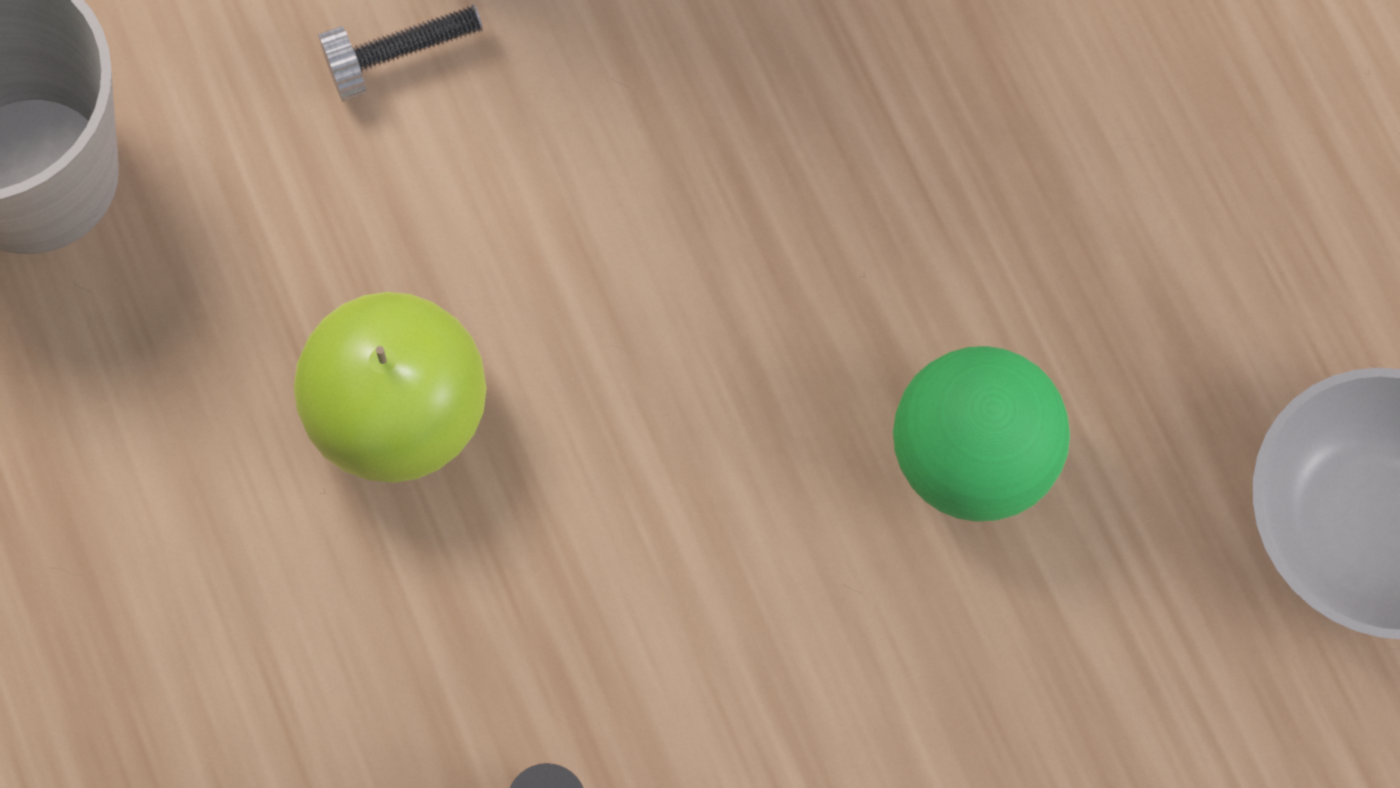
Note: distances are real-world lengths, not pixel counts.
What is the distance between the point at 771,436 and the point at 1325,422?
179mm

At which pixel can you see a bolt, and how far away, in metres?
(389, 47), 0.835 metres

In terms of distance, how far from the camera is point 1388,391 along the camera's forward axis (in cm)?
80.7

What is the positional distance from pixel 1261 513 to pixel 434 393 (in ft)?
0.858

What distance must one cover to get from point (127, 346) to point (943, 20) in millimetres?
297

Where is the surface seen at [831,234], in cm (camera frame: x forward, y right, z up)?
(83.7, 4.4, 5.3)

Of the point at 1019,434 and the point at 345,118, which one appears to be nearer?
the point at 1019,434

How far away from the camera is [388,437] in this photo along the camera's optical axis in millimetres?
762

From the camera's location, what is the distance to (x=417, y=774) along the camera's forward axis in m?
0.779

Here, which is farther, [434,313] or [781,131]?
[781,131]

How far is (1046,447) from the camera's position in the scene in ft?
2.519

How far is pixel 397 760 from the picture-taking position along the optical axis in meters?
0.780

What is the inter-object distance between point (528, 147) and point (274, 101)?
0.087m

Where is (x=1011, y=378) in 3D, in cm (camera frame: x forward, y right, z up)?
(76.8, 9.6, 0.5)

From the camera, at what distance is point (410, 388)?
76.0 centimetres

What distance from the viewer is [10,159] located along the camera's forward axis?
2.728ft

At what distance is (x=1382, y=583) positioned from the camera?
80.3 cm
